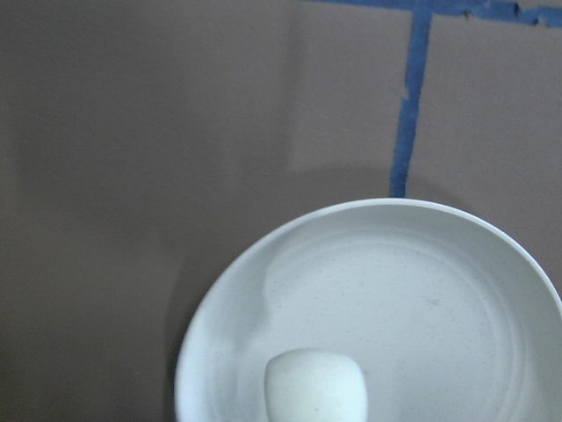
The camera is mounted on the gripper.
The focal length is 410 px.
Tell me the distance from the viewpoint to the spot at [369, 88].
20.6 centimetres
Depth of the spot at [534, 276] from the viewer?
19.9 centimetres
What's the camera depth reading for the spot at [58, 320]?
21.8 centimetres
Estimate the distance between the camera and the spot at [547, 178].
21.8 centimetres
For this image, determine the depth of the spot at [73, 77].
19.9 centimetres
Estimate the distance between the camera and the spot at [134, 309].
21.9 centimetres
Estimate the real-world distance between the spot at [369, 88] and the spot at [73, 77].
14.6 centimetres
